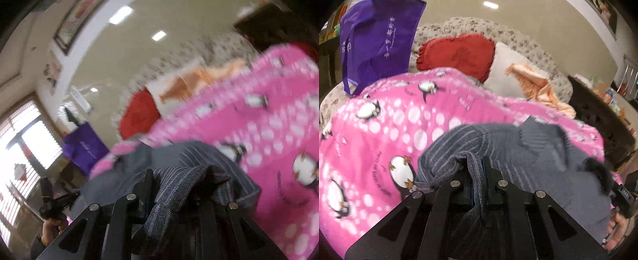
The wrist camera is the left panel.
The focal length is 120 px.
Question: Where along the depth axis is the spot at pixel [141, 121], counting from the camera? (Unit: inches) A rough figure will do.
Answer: ~31 in.

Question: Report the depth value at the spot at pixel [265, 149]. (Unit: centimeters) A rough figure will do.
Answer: ~10 cm.

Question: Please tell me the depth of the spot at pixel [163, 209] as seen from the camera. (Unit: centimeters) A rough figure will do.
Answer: ~7 cm.

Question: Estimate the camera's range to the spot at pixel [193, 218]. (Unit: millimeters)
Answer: ~70 mm.

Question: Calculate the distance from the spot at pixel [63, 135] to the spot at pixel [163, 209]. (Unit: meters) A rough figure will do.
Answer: ~2.99 m.

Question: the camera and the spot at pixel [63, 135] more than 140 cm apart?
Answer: Yes.

